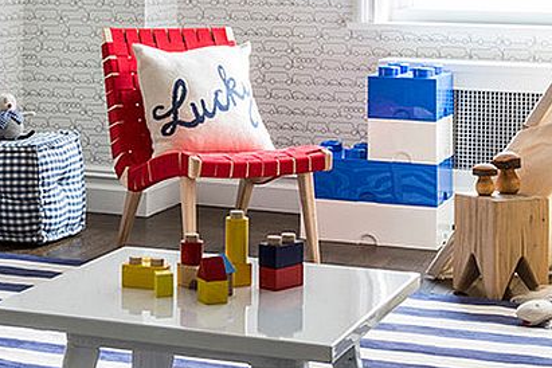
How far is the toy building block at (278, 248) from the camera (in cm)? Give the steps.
Edges: (257, 250), (303, 250)
Actual span ~ 8.7 cm
Apparent span = 303 - 257 = 46 px
Focal length ~ 1520 px
Depth = focal length * actual span / apparent span = 1520 * 8.7 / 46 = 287.5 cm
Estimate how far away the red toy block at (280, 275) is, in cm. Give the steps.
Edges: (258, 277), (303, 278)
Actual span ~ 8.7 cm
Apparent span = sqrt((303 - 258)**2 + (278 - 277)**2) = 45 px
Depth = focal length * actual span / apparent span = 1520 * 8.7 / 45 = 293.9 cm
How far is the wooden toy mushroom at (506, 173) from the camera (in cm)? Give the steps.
Edges: (506, 151), (506, 196)
Actual span ~ 14.3 cm
Apparent span = 196 - 151 = 45 px
Depth = focal length * actual span / apparent span = 1520 * 14.3 / 45 = 483.0 cm
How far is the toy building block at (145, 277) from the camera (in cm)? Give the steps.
Edges: (121, 269), (170, 269)
Actual span ~ 9.4 cm
Apparent span = 170 - 121 = 49 px
Depth = focal length * actual span / apparent span = 1520 * 9.4 / 49 = 291.6 cm
